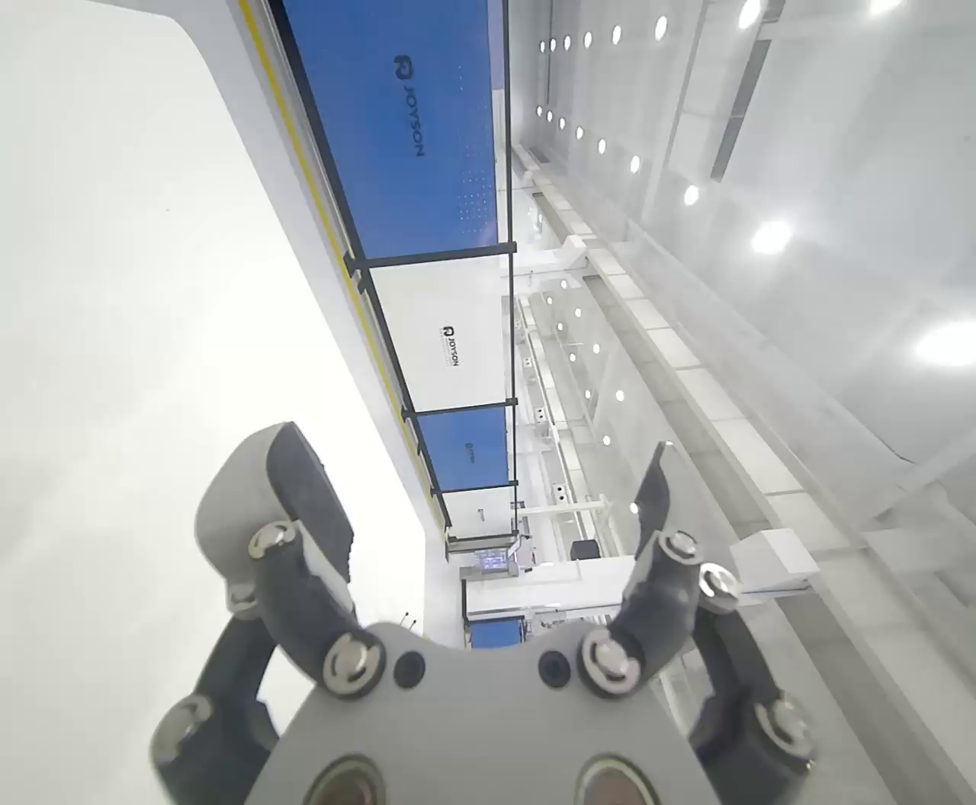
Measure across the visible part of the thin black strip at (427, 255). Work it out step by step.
Real size ≈ 86.9 cm
Endpoints: (347, 264), (516, 247)
Apparent size = √((516 - 347)² + (264 - 247)²) = 170 px
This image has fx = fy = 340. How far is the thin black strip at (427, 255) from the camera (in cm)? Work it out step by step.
Depth = focal length × real size / apparent size = 340 × 86.9 / 170 = 173.8 cm
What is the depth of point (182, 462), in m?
0.231
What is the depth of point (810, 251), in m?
2.623
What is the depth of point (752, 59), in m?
2.822
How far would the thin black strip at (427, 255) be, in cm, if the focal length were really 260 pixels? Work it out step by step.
Depth = focal length × real size / apparent size = 260 × 86.9 / 170 = 132.9 cm
